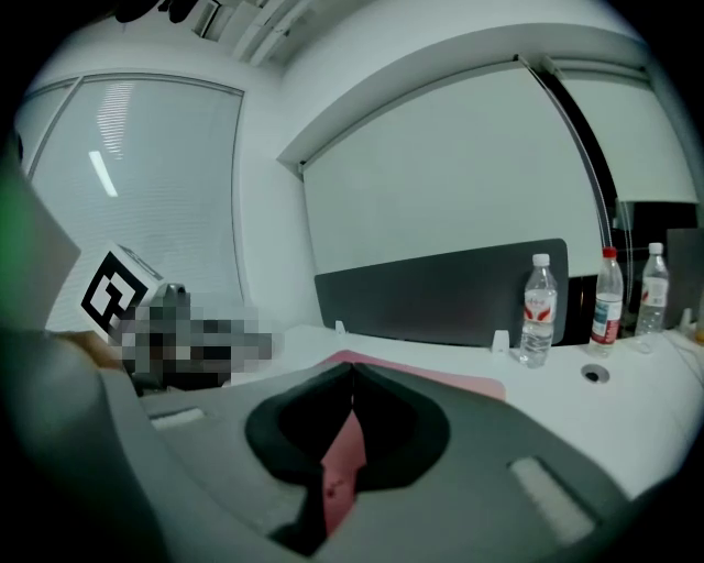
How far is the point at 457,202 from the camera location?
1.568 feet

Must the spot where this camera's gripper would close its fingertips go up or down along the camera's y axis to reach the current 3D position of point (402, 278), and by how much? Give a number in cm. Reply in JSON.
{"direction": "up", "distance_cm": 5.6}

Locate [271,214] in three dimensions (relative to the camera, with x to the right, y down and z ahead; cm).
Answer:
(-44.4, -35.5, 82.2)

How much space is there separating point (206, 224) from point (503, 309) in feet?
3.606

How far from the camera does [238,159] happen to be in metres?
0.677

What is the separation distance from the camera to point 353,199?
740mm

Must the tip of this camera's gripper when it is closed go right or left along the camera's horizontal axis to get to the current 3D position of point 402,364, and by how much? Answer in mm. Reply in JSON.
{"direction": "right", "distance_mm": 130}

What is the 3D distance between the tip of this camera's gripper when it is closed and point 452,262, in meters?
0.360

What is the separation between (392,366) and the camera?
377mm

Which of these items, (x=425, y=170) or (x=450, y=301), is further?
(x=425, y=170)

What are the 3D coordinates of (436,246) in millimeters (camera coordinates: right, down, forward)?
(298, -118, 550)

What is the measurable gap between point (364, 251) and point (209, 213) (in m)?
0.759

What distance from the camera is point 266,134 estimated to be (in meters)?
0.784

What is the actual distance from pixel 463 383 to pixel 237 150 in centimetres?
133.0

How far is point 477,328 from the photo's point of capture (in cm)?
33.9

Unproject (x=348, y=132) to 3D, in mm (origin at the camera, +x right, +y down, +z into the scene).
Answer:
(-22, -758, 688)

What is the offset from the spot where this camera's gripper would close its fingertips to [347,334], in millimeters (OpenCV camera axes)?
(-14, 163, 527)

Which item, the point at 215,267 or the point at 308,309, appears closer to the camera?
the point at 215,267

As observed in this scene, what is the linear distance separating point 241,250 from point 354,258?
0.552m

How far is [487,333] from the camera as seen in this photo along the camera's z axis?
1.063 feet

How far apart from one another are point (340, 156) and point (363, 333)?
2.807ft

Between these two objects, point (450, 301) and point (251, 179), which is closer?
point (450, 301)

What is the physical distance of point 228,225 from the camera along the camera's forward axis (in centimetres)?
67.6

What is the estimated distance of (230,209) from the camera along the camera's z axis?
0.682 metres

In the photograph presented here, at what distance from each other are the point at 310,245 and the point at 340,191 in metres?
0.379

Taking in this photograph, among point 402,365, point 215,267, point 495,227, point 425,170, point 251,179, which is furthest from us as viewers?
point 251,179

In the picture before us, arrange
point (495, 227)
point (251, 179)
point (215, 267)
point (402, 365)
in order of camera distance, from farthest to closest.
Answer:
point (251, 179), point (215, 267), point (495, 227), point (402, 365)
